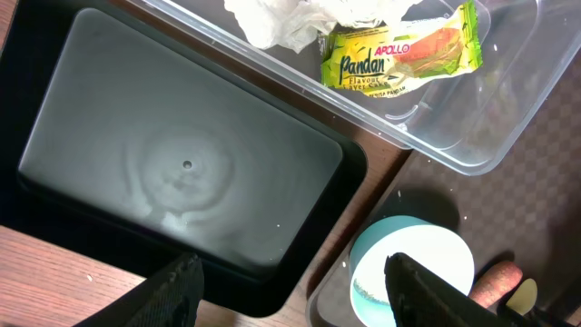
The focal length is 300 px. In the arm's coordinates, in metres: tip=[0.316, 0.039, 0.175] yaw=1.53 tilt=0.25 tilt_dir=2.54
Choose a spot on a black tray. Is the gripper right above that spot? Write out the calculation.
Black tray: pixel (182, 163)
Spot straight below the gripper: (265, 151)
Offset right in the image ≈ -0.076 m
Offset up in the image ≈ -0.011 m
Image right, in the arm's axes = (cos(yaw), sin(yaw)) = (cos(1.53), sin(1.53)) = (0.041, 0.999)
Image up, in the arm's axes = (-sin(yaw), cos(yaw)) = (-0.999, 0.041)
Move = offset right × image right + offset up × image up = -0.076 × (0.041, 0.999) + (-0.011) × (-0.999, 0.041) = (0.008, -0.076) m
New position = tip + move = (0.316, 0.039) + (0.008, -0.076) = (0.324, -0.037) m
Distance to move = √(0.008² + (-0.076)²) = 0.076 m
Lined up (within 0.02 m)? 0.076 ≥ 0.02, so no
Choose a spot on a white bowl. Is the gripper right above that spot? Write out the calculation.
White bowl: pixel (443, 254)
Spot straight below the gripper: (265, 151)
Offset right in the image ≈ 0.171 m
Offset up in the image ≈ -0.100 m
Image right, in the arm's axes = (cos(yaw), sin(yaw)) = (cos(1.53), sin(1.53)) = (0.041, 0.999)
Image up, in the arm's axes = (-sin(yaw), cos(yaw)) = (-0.999, 0.041)
Move = offset right × image right + offset up × image up = 0.171 × (0.041, 0.999) + (-0.100) × (-0.999, 0.041) = (0.107, 0.167) m
New position = tip + move = (0.316, 0.039) + (0.107, 0.167) = (0.423, 0.206) m
Distance to move = √(0.107² + 0.167²) = 0.198 m
Lined up (within 0.02 m)? 0.198 ≥ 0.02, so no
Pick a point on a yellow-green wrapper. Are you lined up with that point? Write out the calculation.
Yellow-green wrapper: pixel (398, 54)
Spot straight below the gripper: (265, 151)
Offset right in the image ≈ 0.114 m
Offset up in the image ≈ 0.085 m
Image right, in the arm's axes = (cos(yaw), sin(yaw)) = (cos(1.53), sin(1.53)) = (0.041, 0.999)
Image up, in the arm's axes = (-sin(yaw), cos(yaw)) = (-0.999, 0.041)
Move = offset right × image right + offset up × image up = 0.114 × (0.041, 0.999) + 0.085 × (-0.999, 0.041) = (-0.080, 0.117) m
New position = tip + move = (0.316, 0.039) + (-0.080, 0.117) = (0.236, 0.156) m
Distance to move = √((-0.080)² + 0.117²) = 0.142 m
Lined up (within 0.02 m)? 0.142 ≥ 0.02, so no
